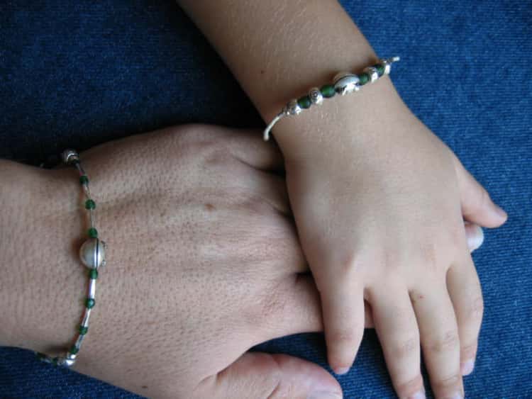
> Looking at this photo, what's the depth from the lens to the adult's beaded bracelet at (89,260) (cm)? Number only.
24.3
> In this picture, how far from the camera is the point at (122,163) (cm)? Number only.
26.1
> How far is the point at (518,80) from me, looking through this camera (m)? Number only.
0.296
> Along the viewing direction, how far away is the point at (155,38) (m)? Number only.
0.281
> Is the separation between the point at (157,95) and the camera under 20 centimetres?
No
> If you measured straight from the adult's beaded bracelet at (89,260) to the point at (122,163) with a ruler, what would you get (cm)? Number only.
3.5
